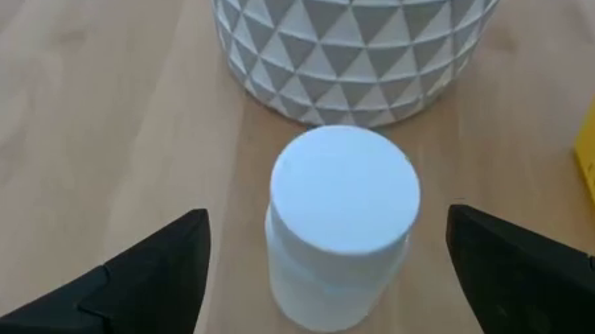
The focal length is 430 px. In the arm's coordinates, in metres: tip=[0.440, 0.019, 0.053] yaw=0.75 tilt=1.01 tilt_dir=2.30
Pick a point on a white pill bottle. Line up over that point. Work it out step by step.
White pill bottle: at (343, 227)
Spot straight below the gripper: (326, 220)
Gap right in the picture ≈ 0.002 m
Gap up in the picture ≈ -0.008 m
Picture right, in the arm's axes = (cos(yaw), sin(yaw)) = (cos(0.75), sin(0.75)) = (0.732, 0.682)
Picture up, in the arm's axes = (-sin(yaw), cos(yaw)) = (-0.682, 0.732)
Move = gap right × picture right + gap up × picture up = 0.002 × (0.732, 0.682) + (-0.008) × (-0.682, 0.732) = (0.007, -0.004) m
Target = tip + move = (0.440, 0.019) + (0.007, -0.004) = (0.447, 0.015) m
Distance to move = √(0.007² + (-0.004)²) = 0.008 m
Lined up already (within 0.02 m)? 0.008 < 0.02, so yes
